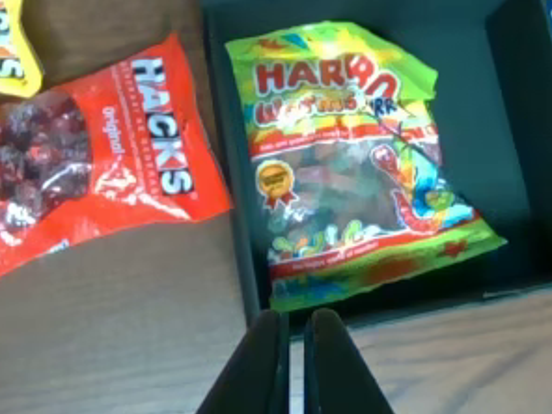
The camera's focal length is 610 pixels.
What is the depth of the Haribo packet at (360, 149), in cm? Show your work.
True size ≈ 16.0 cm
Edges: (332, 22), (389, 281)
Size in pixels = √((389 − 332)² + (281 − 22)²) = 265 px
Depth = focal length × true size / size in pixels = 610 × 16.0 / 265 = 36.8 cm
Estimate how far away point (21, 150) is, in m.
0.347
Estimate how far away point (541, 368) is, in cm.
38.1
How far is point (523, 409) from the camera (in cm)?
37.4
